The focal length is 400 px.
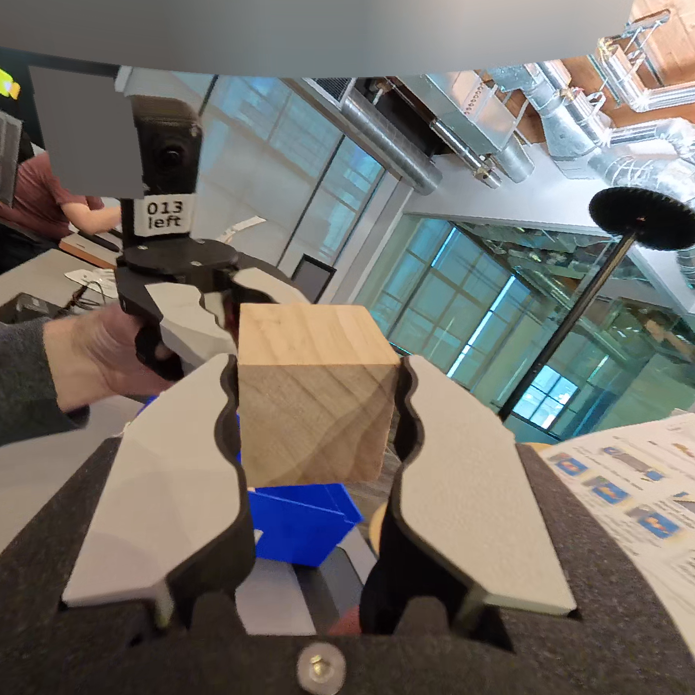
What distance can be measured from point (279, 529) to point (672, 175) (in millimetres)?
3276

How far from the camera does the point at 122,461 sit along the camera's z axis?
3.05 inches

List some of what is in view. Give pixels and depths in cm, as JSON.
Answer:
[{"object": "large light wooden cube", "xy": [311, 410], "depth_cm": 12.6}, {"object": "blue bin", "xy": [300, 524], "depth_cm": 49.0}]

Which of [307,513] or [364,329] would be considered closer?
[364,329]

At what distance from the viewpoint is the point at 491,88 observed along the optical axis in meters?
3.644

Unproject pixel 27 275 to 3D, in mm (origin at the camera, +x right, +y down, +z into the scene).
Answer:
(-916, -198, 1114)

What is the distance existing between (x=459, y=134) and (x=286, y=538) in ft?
13.183

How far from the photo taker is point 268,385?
0.391ft

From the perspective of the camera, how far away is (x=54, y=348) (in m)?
0.286

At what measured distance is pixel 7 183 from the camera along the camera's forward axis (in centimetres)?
152.8

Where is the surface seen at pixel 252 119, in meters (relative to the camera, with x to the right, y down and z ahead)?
(-1.104, -2.529, 4.826)

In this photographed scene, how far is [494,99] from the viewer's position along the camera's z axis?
3.556 metres

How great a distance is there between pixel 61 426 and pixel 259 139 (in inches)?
207.49

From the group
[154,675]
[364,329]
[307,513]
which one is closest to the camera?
[154,675]

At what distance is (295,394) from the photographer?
0.401 feet

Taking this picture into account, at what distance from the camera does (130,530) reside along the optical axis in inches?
2.50

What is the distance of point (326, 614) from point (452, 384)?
48.3 cm

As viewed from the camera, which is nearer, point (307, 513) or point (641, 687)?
point (641, 687)
